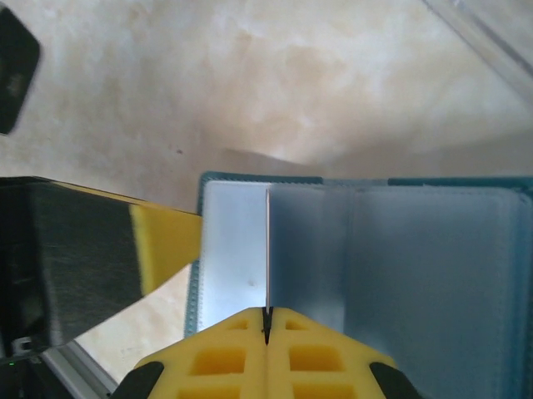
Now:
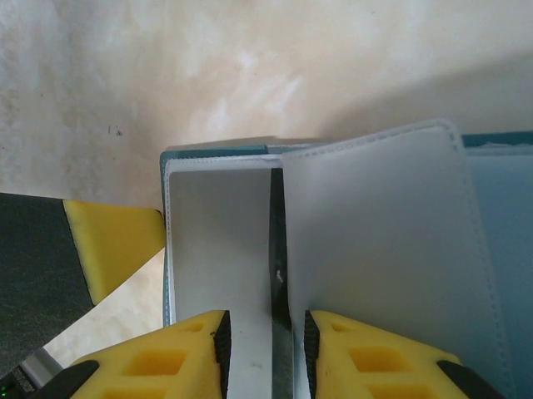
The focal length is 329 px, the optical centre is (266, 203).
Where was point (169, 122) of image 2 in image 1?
[229, 153]
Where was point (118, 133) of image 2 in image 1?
[179, 151]
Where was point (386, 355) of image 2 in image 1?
on the gripper
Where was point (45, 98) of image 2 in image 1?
[106, 107]
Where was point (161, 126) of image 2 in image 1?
[222, 155]
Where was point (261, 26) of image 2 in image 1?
[318, 101]
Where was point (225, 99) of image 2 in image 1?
[281, 146]
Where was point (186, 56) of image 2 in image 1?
[253, 107]
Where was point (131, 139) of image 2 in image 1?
[190, 159]
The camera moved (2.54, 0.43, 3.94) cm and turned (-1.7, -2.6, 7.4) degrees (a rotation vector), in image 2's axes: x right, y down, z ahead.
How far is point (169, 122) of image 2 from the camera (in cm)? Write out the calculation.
Match in image 1: (229, 153)
Lens distortion: small
Without the rotation = (229, 153) rotated by (1.7, 2.6, -7.4) degrees = (237, 147)
Disparity in x = 237 − 169 = 68 px
Pixels from centre = 237 − 266 = -29 px
Depth = (focal length × move right − pixels from centre × move ahead) / disparity = (329 × 2.54 − (-29) × 3.94) / 68 = (835.66 − (-114.26)) / 68 = 949.92 / 68 = 14.0 cm
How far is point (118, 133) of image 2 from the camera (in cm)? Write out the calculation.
Match in image 1: (179, 151)
Lens distortion: small
Without the rotation = (179, 151) rotated by (1.7, 2.6, -7.4) degrees = (188, 152)
Disparity in x = 188 − 118 = 70 px
Pixels from centre = 188 − 266 = -78 px
Depth = (focal length × move right − pixels from centre × move ahead) / disparity = (329 × 2.54 − (-78) × 3.94) / 70 = (835.66 − (-307.32)) / 70 = 1142.98 / 70 = 16.3 cm
